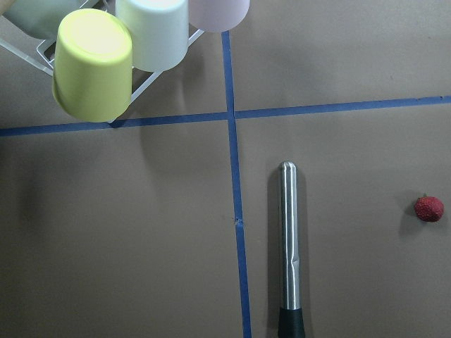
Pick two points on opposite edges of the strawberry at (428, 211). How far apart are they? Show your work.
Physical span ≈ 3.0 cm
Edges: (427, 221), (430, 196)
Span in the image = √((430 - 427)² + (221 - 196)²) = 25 px
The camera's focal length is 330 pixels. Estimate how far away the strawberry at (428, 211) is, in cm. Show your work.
Distance = focal length · physical span / span in the image = 330 · 3.0 / 25 = 39.6 cm
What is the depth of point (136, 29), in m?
0.28
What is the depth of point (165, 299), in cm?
40.2
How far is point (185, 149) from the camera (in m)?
0.41
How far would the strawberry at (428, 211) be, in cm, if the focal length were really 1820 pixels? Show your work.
Distance = focal length · physical span / span in the image = 1820 · 3.0 / 25 = 218.4 cm
